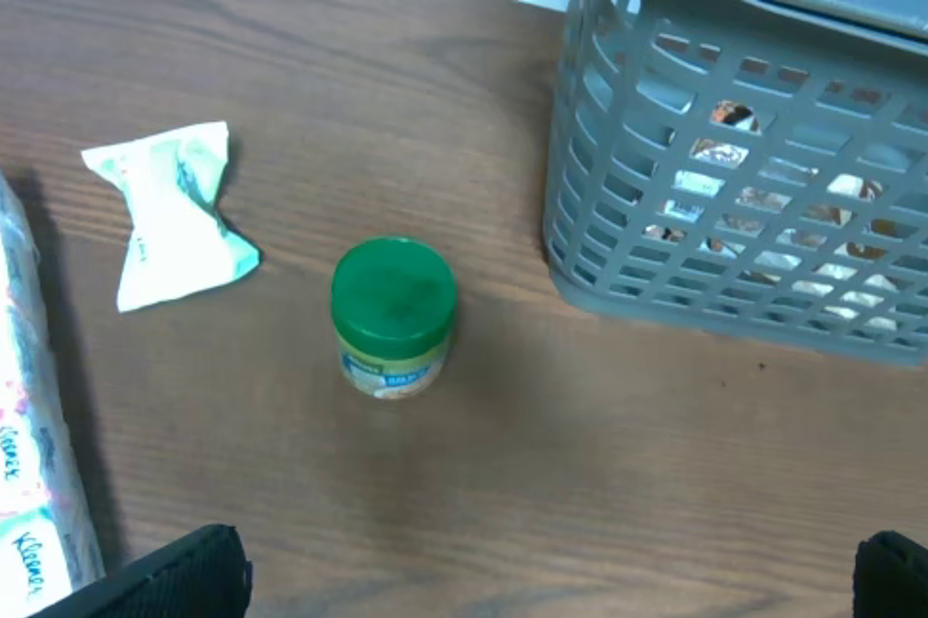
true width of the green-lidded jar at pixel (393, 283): 6.2 cm
